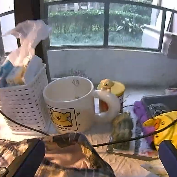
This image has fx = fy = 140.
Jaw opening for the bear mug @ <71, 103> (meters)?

approx. 0.109 m

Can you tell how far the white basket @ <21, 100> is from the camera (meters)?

approx. 0.206 m

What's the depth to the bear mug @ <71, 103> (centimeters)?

approx. 21.9 cm

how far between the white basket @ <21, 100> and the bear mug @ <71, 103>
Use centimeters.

approx. 8.6 cm

